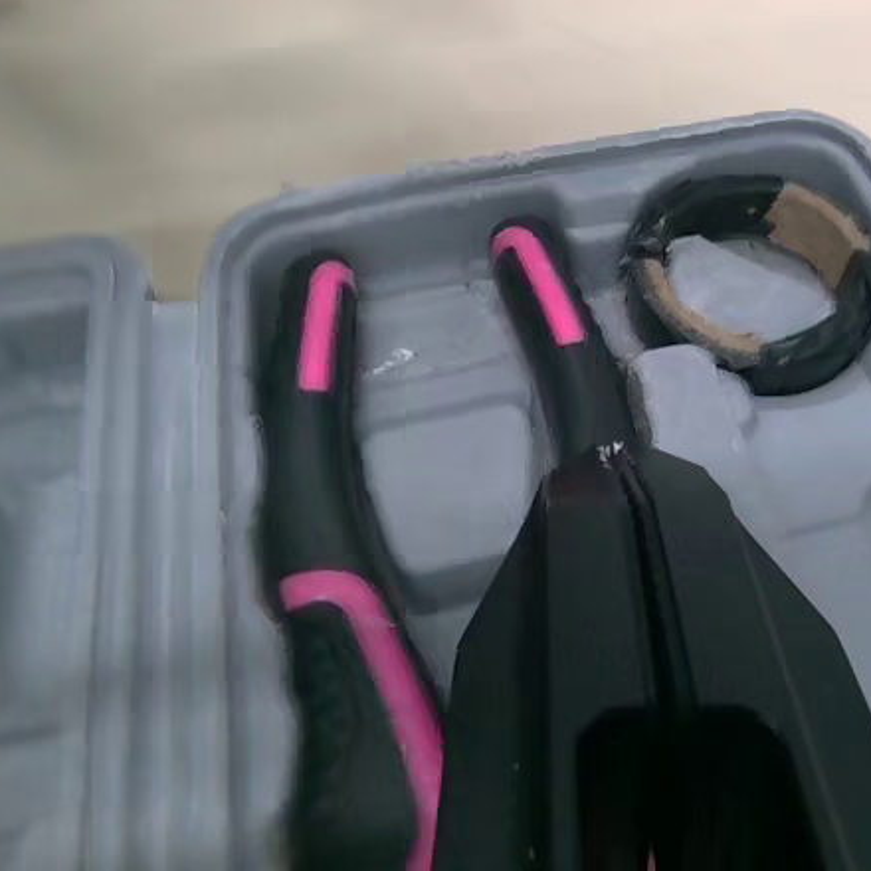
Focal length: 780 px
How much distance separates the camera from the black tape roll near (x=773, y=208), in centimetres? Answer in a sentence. From the lens, the black tape roll near (x=773, y=208) is about 14.3 centimetres away.
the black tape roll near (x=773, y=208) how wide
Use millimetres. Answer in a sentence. The physical width of the black tape roll near (x=773, y=208) comes out to 45 millimetres.
